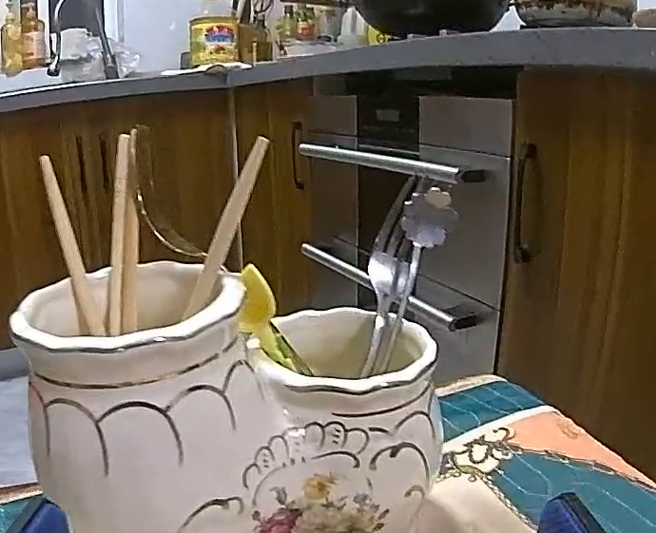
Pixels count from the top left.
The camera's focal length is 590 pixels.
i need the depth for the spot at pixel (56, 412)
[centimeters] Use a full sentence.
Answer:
The estimated depth of the spot at pixel (56, 412) from the camera is 17.0 cm.
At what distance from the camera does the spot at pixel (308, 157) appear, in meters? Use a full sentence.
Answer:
The distance between the lens and the spot at pixel (308, 157) is 1.239 m.
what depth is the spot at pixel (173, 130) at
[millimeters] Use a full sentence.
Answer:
The camera sees the spot at pixel (173, 130) at a depth of 1549 mm.
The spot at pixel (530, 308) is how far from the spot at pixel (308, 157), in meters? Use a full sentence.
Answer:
Measured in 3D, the distance from the spot at pixel (308, 157) to the spot at pixel (530, 308) is 0.659 m.
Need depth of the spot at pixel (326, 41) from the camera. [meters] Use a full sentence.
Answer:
The depth of the spot at pixel (326, 41) is 1.841 m.
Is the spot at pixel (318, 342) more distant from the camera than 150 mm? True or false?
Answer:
true
